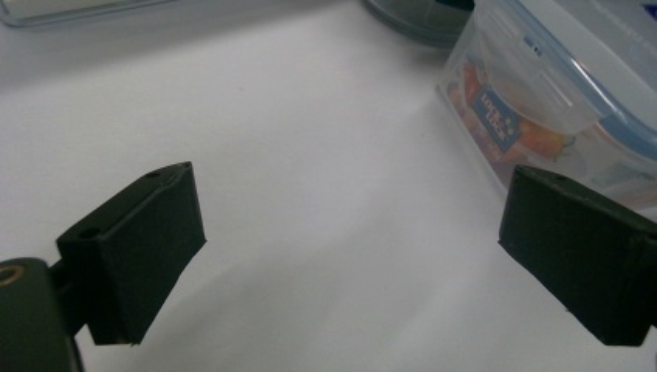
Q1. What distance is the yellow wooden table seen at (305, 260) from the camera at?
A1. I can't spot any yellow wooden table.

Q2. If I'm looking through this camera, how far away is the spot at (546, 203)?
A2. approximately 0.082 m

Q3. How far does the box seen at (558, 99) lie from the point of view of this shot?
A3. approximately 0.139 m

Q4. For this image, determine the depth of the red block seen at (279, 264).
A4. I don't see the red block anywhere in the frame.

Q5. From this vantage point, how far off is the spot at (259, 233)?
A5. approximately 0.139 m

